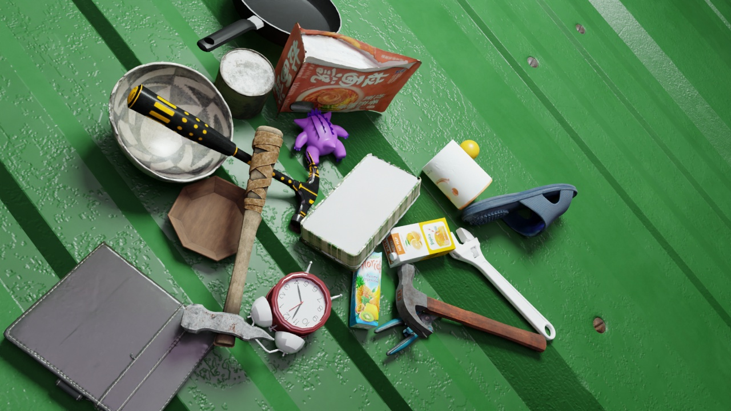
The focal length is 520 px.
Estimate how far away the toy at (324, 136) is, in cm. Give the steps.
Edge pixels: (318, 109), (318, 164)
Real size across the view ≈ 9.5 cm
Apparent size = 164 - 109 = 55 px
Distance from the camera = focal length × real size / apparent size = 520 × 9.5 / 55 = 89.8 cm
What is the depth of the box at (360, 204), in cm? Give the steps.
Edge pixels: (397, 167), (323, 254)
Real size across the view ≈ 18.8 cm
Apparent size = √((397 - 323)² + (254 - 167)²) = 114 px
Distance from the camera = focal length × real size / apparent size = 520 × 18.8 / 114 = 85.8 cm
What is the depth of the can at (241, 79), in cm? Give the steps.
Edge pixels: (243, 48), (243, 119)
Real size across the view ≈ 11.8 cm
Apparent size = 119 - 48 = 71 px
Distance from the camera = focal length × real size / apparent size = 520 × 11.8 / 71 = 86.4 cm
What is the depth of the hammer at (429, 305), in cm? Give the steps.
Edge pixels: (397, 271), (543, 351)
Real size across the view ≈ 28.2 cm
Apparent size = √((543 - 397)² + (351 - 271)²) = 166 px
Distance from the camera = focal length × real size / apparent size = 520 × 28.2 / 166 = 88.3 cm
